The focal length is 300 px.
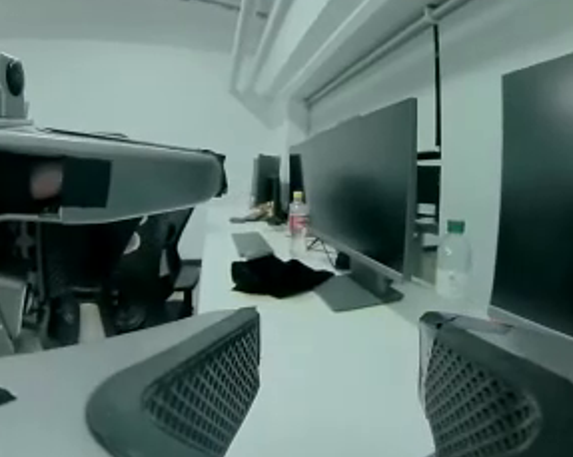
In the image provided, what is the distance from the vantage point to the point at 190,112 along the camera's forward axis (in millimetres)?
2998

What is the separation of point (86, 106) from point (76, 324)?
8.879ft

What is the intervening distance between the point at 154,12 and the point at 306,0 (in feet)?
7.28

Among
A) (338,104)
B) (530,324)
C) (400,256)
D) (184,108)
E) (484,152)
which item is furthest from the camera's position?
(184,108)

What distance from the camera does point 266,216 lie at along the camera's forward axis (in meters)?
1.98

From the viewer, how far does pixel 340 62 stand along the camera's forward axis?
1.64 meters

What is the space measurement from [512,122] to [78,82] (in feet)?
11.90

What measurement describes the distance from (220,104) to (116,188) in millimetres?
3308

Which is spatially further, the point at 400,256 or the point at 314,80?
the point at 314,80

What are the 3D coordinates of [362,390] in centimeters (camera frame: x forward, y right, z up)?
(39.5, 9.6, -22.4)

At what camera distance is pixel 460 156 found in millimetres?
924

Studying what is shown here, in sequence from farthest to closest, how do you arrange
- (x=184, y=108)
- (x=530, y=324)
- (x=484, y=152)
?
1. (x=184, y=108)
2. (x=484, y=152)
3. (x=530, y=324)

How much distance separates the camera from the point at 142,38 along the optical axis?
9.121 ft

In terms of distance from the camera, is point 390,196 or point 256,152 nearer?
point 390,196

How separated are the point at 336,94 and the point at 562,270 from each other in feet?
6.69

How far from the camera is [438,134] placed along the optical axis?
1.02 m

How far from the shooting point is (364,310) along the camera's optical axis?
2.134 feet

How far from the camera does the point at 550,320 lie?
252mm

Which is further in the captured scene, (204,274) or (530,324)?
(204,274)

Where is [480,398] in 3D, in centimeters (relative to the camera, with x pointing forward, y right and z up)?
(7.1, 5.1, -5.0)

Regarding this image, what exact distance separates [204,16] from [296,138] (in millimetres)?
1987

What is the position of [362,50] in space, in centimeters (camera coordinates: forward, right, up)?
(143.8, 40.0, 97.3)

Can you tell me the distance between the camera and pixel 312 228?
3.124 ft
